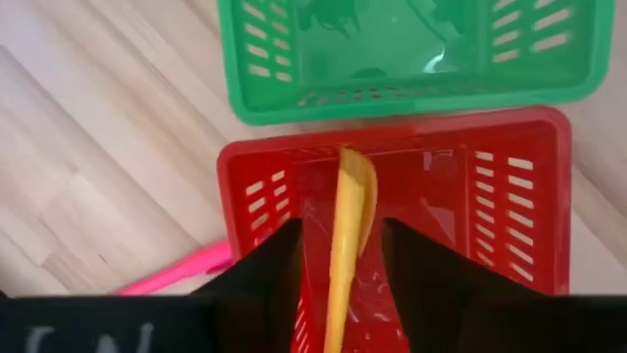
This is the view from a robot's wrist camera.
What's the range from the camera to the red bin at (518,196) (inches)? 5 in
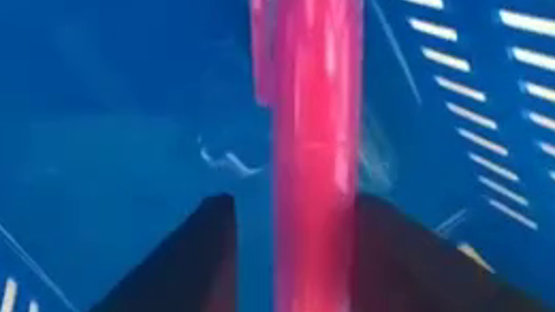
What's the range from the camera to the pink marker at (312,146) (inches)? 4 in
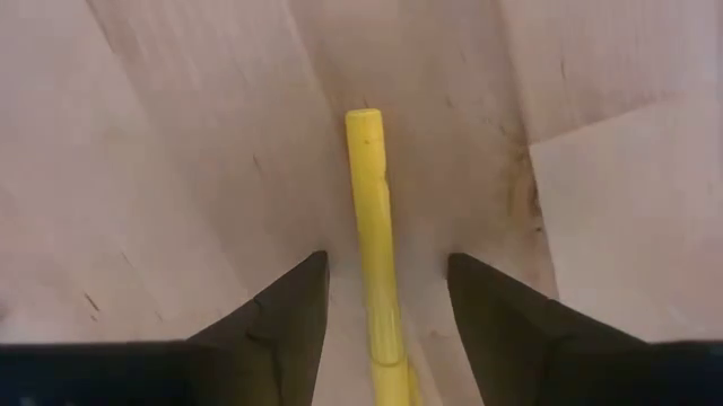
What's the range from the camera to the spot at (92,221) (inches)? 4 in
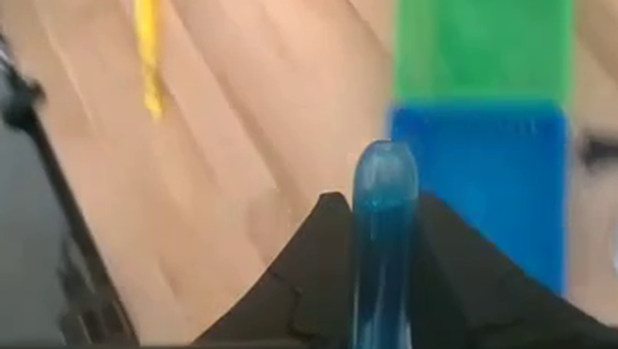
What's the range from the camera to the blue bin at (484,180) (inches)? 17 in
